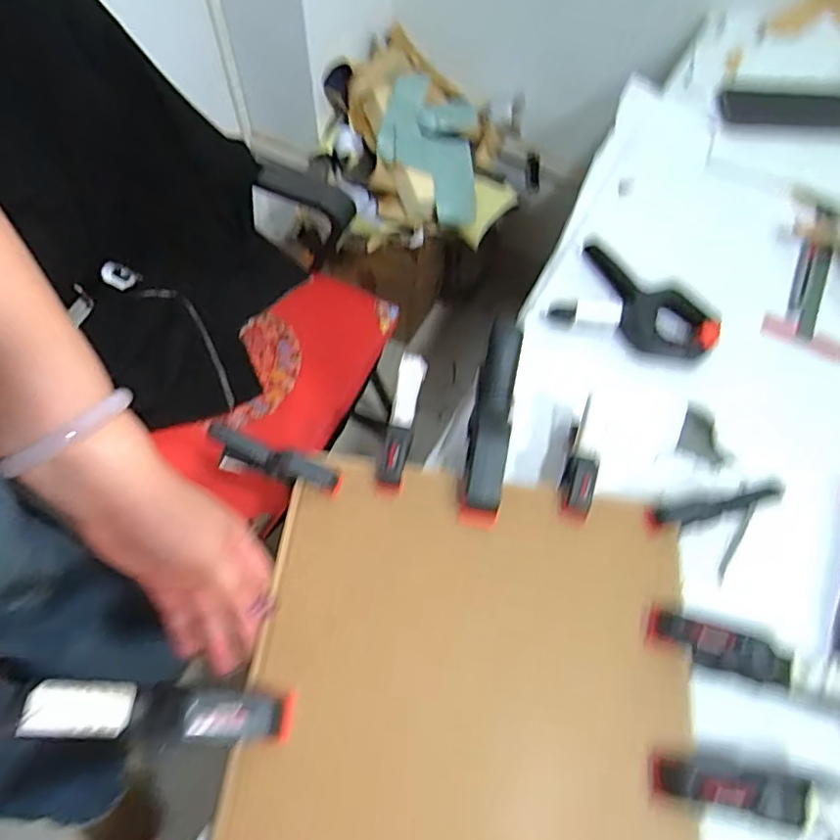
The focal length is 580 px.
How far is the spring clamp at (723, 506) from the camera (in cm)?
47.9
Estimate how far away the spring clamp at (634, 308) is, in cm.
58.3
